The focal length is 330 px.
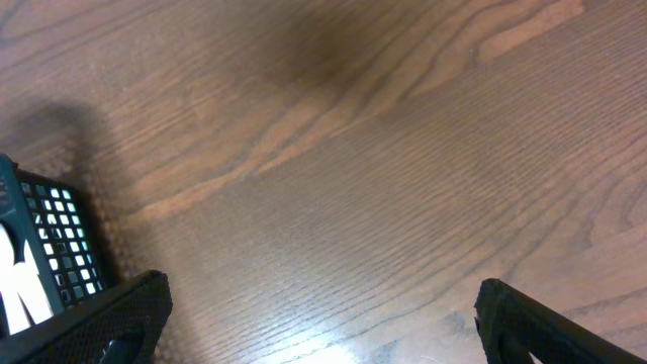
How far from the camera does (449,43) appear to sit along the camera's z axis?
0.961 ft

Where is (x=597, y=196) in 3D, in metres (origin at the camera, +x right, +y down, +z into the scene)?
(0.234, 0.014, 0.274)

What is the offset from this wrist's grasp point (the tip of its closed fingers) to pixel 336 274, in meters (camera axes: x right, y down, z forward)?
(0.014, 0.047, 0.192)

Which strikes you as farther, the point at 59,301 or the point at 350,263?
the point at 350,263

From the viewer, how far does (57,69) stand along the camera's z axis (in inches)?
12.67

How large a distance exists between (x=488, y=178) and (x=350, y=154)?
12.1cm

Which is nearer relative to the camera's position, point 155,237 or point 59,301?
point 59,301

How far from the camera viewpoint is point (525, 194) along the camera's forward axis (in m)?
0.279

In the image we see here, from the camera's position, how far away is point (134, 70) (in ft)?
1.034

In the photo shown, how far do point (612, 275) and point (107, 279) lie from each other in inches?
17.04

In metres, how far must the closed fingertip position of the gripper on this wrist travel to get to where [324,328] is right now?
0.212

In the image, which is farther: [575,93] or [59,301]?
[575,93]

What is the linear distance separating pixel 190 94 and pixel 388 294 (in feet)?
0.842

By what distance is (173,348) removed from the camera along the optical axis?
0.963 feet

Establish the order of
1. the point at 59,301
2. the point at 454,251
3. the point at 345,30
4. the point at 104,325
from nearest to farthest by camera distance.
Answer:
the point at 104,325 < the point at 59,301 < the point at 454,251 < the point at 345,30

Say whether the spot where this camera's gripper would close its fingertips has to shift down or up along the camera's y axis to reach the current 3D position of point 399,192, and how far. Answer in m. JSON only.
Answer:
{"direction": "up", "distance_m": 0.024}

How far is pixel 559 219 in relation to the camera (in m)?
0.275

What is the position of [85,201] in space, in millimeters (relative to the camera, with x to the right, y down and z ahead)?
(-224, 20, 309)

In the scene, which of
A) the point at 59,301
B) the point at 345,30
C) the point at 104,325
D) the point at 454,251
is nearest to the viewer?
the point at 104,325

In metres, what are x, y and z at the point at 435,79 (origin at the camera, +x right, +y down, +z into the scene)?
(0.102, -0.090, 0.292)

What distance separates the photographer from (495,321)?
86 millimetres

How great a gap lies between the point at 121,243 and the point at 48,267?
0.264ft

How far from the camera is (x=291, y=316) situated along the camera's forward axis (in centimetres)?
28.7

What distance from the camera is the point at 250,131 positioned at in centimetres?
30.2

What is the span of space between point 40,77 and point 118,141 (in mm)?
107

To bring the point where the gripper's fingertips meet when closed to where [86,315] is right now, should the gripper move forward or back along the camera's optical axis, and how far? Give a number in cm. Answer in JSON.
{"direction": "back", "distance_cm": 2.6}

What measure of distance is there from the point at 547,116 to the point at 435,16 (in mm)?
132
